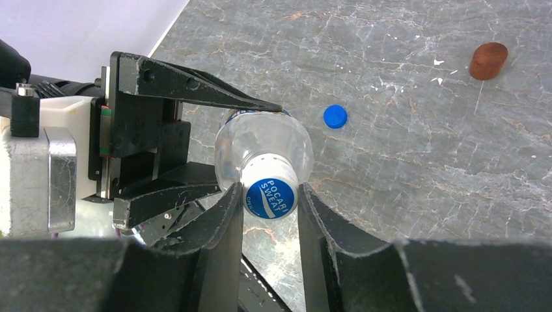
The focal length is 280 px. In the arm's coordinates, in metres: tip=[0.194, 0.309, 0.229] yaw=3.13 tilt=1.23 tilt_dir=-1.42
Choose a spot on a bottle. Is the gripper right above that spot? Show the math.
Bottle: at (263, 145)
Spot straight below the gripper: (271, 188)
Error right in the picture ≈ -0.010 m
Error up in the picture ≈ 0.030 m
Picture right, in the arm's axes = (cos(yaw), sin(yaw)) = (cos(3.13), sin(3.13)) = (-1.000, 0.012)
Picture up, in the arm's axes = (-sin(yaw), cos(yaw)) = (-0.012, -1.000)
Move = error right * picture right + error up * picture up = -0.010 * (-1.000, 0.012) + 0.030 * (-0.012, -1.000) = (0.010, -0.030) m
Target = tip + move = (0.194, 0.309) + (0.010, -0.030) = (0.204, 0.279) m
Distance to move = sqrt(0.010^2 + (-0.030)^2) = 0.032 m
Lined up (within 0.02 m)? 0.032 >= 0.02, so no
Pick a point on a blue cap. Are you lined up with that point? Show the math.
Blue cap: at (336, 113)
Spot straight below the gripper: (271, 188)
Error right in the picture ≈ -0.007 m (measured in the arm's xy plane; from this camera angle, the point appears right of the landing spot)
Error up in the picture ≈ 0.137 m
Picture right, in the arm's axes = (cos(yaw), sin(yaw)) = (cos(3.13), sin(3.13)) = (-1.000, 0.012)
Picture up, in the arm's axes = (-sin(yaw), cos(yaw)) = (-0.012, -1.000)
Move = error right * picture right + error up * picture up = -0.007 * (-1.000, 0.012) + 0.137 * (-0.012, -1.000) = (0.005, -0.137) m
Target = tip + move = (0.194, 0.309) + (0.005, -0.137) = (0.199, 0.172) m
Distance to move = sqrt(0.005^2 + (-0.137)^2) = 0.137 m
Lined up (within 0.02 m)? 0.137 >= 0.02, so no
